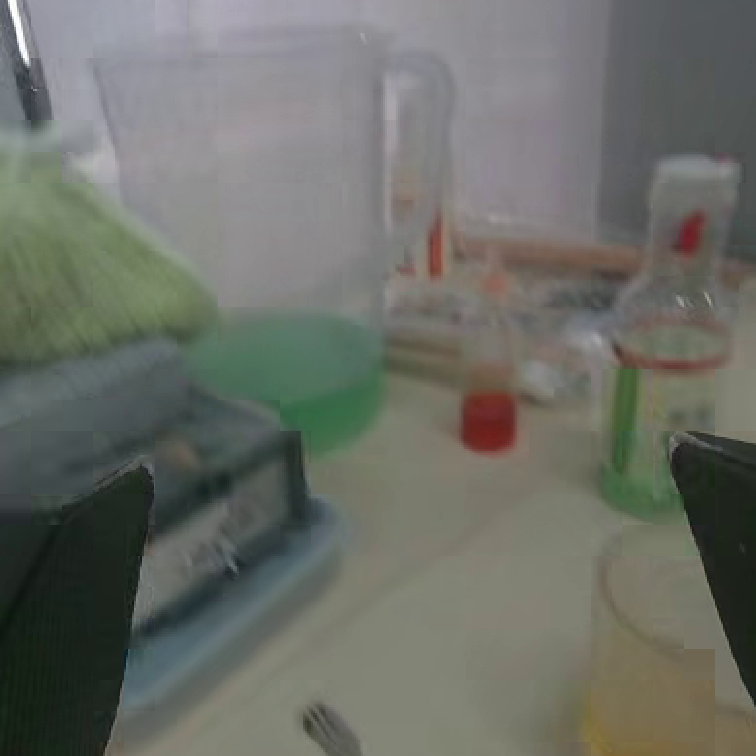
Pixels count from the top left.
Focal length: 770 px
(1) For reaching the white cap seen at (702, 181), does the bottle go up or down in the picture?
Solution: Up.
(2) is the white cap seen at (702, 181) narrow enough for a gripper opening of 0.02 m? Return a boolean.
Solution: False
(3) To get the bottle to the horizontal middle of the wrist-camera image, which way does it need to be moved sideways?
Solution: Left.
